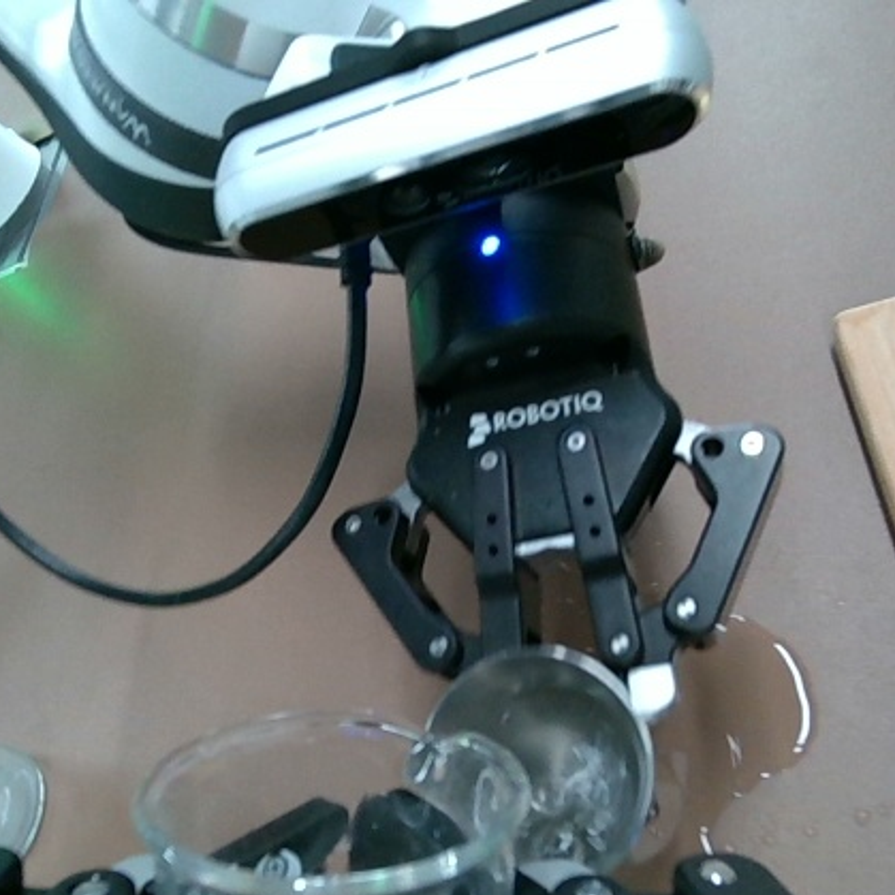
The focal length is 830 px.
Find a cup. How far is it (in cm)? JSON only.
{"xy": [330, 849], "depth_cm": 12.3}
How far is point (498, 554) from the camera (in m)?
0.20
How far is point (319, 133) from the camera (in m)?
0.18
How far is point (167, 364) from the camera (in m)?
0.57
